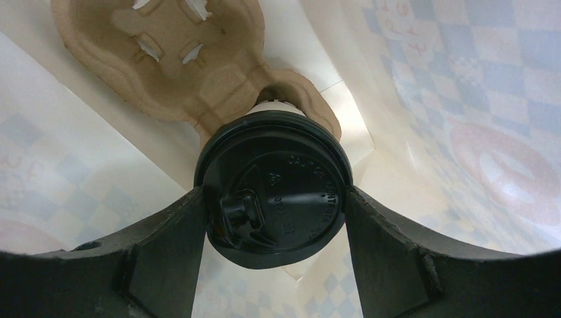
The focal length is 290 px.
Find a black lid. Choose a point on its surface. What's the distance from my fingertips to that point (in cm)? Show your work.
Where the fingertips would meet: at (276, 192), depth: about 15.0 cm
Black lid: at (273, 175), depth: about 13.9 cm
Forward = object depth - fingertip depth = 13.9 - 15.0 = -1.1 cm
Right of the fingertips: about -0.1 cm
Down from the fingertips: about -0.9 cm
Total distance = sqrt(forward^2 + right^2 + down^2) = sqrt((-1.1)^2 + (-0.1)^2 + (-0.9)^2) = 1.4 cm
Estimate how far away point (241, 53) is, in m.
0.197
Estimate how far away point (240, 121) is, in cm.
13.5
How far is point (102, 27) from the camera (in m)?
0.168
